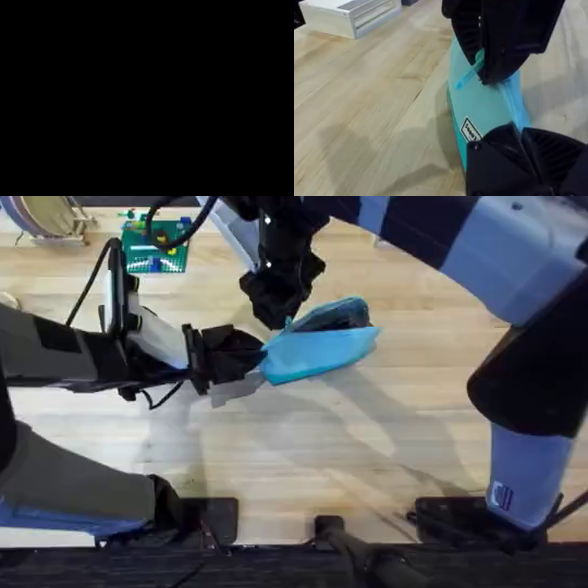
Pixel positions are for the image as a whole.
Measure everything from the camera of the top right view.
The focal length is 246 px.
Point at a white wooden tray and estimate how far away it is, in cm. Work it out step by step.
Location: (356, 9)
Edges: (303, 16), (391, 16)
Size in the image = 391 - 303 = 88 px
Real size ≈ 19.3 cm
Distance = focal length * real size / size in the image = 246 * 19.3 / 88 = 54.0 cm
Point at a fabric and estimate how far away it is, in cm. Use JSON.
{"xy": [514, 104], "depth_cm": 21.0}
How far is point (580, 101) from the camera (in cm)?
40.2
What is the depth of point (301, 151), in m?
0.277
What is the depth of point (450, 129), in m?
0.324
